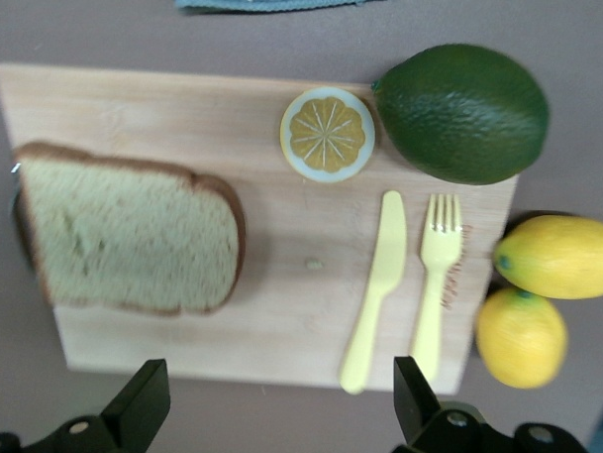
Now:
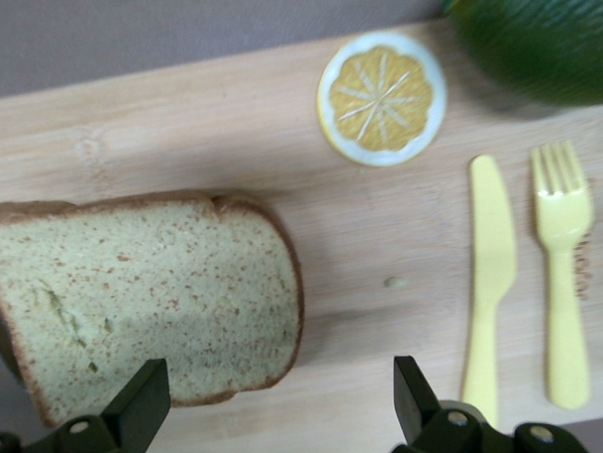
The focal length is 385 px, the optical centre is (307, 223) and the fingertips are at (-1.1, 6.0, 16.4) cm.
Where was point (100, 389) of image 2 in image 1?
[88, 286]
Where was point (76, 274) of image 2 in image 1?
[86, 205]
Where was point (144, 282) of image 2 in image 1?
[132, 222]
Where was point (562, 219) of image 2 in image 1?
[441, 249]
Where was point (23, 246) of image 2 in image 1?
[52, 178]
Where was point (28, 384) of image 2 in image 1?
[38, 272]
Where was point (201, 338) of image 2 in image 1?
[165, 270]
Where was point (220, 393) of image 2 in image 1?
[171, 310]
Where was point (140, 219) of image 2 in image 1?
[137, 179]
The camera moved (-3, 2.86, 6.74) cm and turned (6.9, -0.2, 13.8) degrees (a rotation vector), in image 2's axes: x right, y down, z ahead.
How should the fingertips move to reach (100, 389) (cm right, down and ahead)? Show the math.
Match in image 1: (88, 286)
Lens distortion: small, but there's too little parallax to triangulate reliably
Depth ≈ 19.4 cm
Right of the camera ≈ -10.6 cm
Down from the camera ≈ 8.5 cm
Offset = (right, down, depth) - fingertips = (-10.6, 8.5, 19.4) - (-1.1, 6.0, 16.4) = (-9.5, 2.5, 3.0) cm
Between the fingers? no
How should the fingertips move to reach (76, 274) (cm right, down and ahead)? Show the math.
Match in image 1: (86, 205)
Lens distortion: small
Without the rotation = (86, 205) rotated by (-6.9, 0.2, -13.8) degrees = (93, 305)
Parallax in y = 305 - 274 = 31 px
Pixels from centre = 305 - 223 = 82 px
Depth = (focal length × move down - pixels from centre × move ahead) / parallax = (385 × 2.86 - 82 × 6.74) / 31 = (1101.1 - 552.68) / 31 = 548.42 / 31 = 17.7 cm
Right of the camera = (x - centre x) × depth / focal length = (76 - 307) × 17.7 / 385 = -10.6 cm
Down from the camera = (y - centre y) × depth / focal length = (274 - 223) × 17.7 / 385 = 2.3 cm
Offset = (right, down, depth) - fingertips = (-10.6, 2.3, 17.7) - (-1.1, 6.0, 16.4) = (-9.5, -3.7, 1.3) cm
Between the fingers? no
